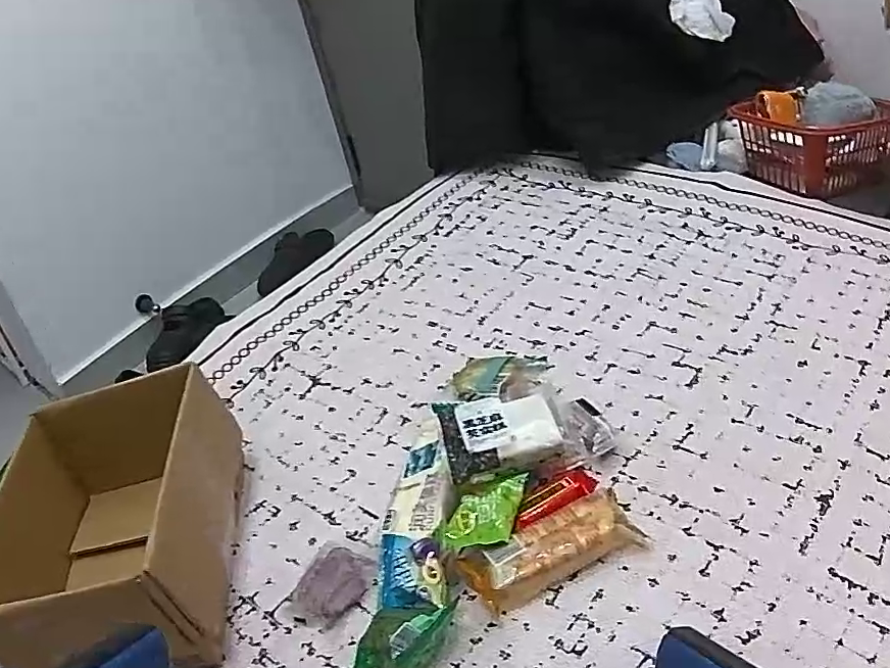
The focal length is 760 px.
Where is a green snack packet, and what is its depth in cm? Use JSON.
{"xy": [487, 514], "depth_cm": 44.9}
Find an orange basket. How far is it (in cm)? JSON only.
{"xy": [804, 158], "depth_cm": 65.9}
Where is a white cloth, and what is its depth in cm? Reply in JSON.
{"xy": [696, 11], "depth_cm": 74.6}
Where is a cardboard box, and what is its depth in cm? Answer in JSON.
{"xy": [112, 509], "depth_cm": 59.1}
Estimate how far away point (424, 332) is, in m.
0.66
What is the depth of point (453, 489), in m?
0.48
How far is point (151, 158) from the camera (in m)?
1.54
